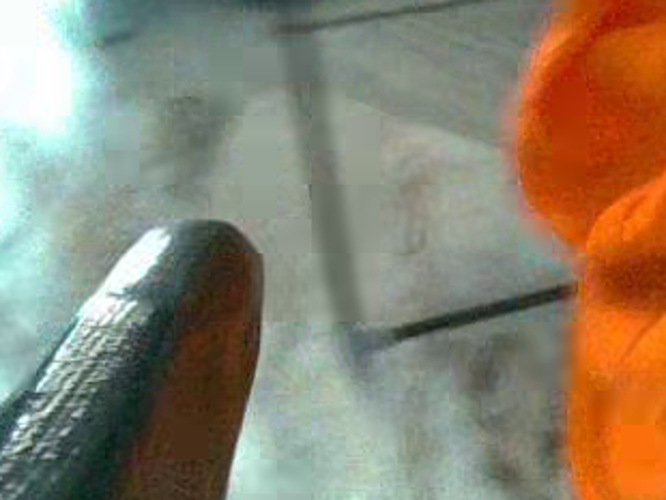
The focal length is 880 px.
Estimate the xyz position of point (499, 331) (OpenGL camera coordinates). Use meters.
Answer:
(0.188, -0.092, -0.976)

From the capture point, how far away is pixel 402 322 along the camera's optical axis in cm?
99.7

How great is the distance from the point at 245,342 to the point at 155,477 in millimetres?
26

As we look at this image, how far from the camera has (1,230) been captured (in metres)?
1.149

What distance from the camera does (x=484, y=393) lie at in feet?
3.050

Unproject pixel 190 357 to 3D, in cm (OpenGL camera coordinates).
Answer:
(-1.2, -0.9, -7.7)

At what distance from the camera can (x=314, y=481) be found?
88.3 centimetres

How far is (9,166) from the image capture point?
48.57 inches

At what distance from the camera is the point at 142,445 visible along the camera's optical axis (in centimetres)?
6.8

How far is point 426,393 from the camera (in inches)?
36.87

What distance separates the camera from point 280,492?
0.879m

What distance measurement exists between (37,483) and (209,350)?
0.074ft

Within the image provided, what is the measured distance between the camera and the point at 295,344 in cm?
99.0

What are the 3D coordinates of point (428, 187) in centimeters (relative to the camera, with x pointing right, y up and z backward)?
(12.7, 8.1, -114.2)
